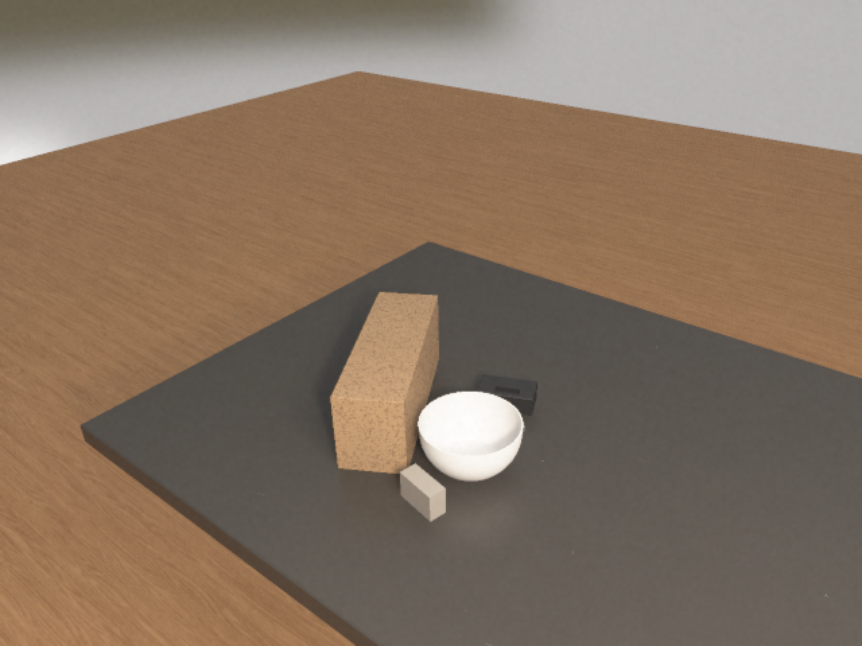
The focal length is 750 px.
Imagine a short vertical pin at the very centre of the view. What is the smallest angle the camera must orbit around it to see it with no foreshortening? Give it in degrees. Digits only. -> 31
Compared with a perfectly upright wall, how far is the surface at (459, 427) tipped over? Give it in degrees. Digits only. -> 35
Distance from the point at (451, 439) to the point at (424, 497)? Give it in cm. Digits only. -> 12.4
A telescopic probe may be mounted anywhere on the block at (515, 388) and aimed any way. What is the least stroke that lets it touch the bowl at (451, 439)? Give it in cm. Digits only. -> 4.8
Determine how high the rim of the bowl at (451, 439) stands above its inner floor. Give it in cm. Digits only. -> 5.4
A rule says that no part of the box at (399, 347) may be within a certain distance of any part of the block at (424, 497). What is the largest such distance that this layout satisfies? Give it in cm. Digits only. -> 2.2
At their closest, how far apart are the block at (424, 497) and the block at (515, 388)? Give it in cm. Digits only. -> 16.0
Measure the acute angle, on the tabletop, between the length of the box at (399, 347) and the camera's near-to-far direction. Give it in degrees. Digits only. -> 10
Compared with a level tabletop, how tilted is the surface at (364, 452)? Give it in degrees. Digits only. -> 90
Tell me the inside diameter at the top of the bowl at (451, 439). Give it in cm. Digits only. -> 11.3
